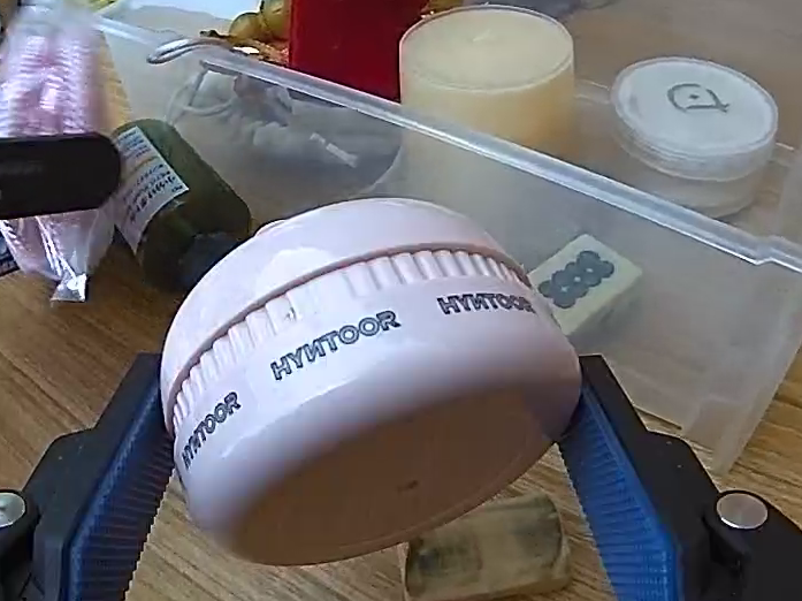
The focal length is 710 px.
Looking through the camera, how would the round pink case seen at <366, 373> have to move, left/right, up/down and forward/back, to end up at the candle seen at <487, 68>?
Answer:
3 centimeters to the right; 6 centimeters up; 12 centimeters forward.
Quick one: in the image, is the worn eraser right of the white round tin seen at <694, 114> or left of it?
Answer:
Left.
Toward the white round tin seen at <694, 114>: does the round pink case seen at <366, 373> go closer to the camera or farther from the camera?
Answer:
Farther.
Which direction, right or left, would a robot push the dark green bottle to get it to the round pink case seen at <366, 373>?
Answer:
Right.
